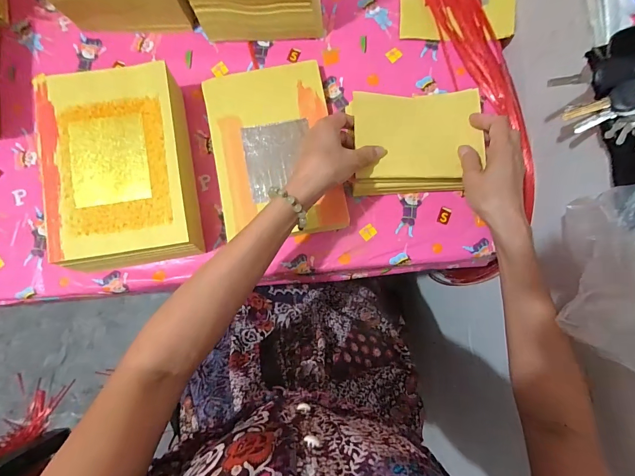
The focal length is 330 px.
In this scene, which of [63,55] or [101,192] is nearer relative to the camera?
[101,192]

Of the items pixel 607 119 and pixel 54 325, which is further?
pixel 54 325

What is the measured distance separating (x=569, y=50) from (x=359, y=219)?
30.9 cm

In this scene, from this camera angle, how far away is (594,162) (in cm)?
34.9

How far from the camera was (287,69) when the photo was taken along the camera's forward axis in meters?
0.472

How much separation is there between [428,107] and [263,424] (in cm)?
40.7

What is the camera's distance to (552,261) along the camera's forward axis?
16.47 inches

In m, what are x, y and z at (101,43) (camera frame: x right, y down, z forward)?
(-0.308, -0.277, 0.499)

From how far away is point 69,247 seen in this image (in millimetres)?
396

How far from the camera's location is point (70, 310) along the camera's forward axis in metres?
1.187

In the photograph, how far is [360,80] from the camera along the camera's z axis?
48.1 cm

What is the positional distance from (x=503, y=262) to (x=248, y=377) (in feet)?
1.189

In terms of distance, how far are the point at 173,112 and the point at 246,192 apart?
0.130m

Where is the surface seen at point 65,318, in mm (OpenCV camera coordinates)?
(-881, 284, 1188)

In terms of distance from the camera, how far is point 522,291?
33.4 cm

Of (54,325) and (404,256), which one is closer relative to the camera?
(404,256)

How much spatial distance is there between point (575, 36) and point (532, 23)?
0.286ft

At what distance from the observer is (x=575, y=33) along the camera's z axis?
372 millimetres

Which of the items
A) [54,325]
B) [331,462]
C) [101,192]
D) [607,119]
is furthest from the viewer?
[54,325]

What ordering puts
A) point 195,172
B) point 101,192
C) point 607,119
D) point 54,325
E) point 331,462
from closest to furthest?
point 331,462 < point 607,119 < point 101,192 < point 195,172 < point 54,325

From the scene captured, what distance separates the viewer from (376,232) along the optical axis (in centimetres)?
45.4

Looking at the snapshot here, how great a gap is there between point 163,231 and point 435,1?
0.500 metres

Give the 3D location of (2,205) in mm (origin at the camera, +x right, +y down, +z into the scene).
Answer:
(-422, -42, 465)
